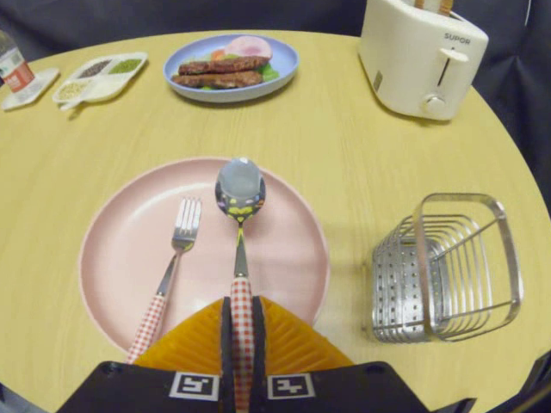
Input: how far apart the spot at (305, 67) and the table at (21, 157)
Measure in cm. Format: JSON
Output: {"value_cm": 47.7}
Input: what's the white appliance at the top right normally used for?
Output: it's a toaster, used for toasting slices of bread.
Input: Who's farther from the camera here, the table at (21, 157) or the spot at (308, 237)? Format: JSON
Output: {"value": "table at (21, 157)"}
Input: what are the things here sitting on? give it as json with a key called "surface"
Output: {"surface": "light wood-look table"}
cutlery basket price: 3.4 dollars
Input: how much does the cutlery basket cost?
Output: the cutlery basket costs 3.4 dollars.
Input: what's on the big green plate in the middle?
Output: the plate's pink, with a fork on it
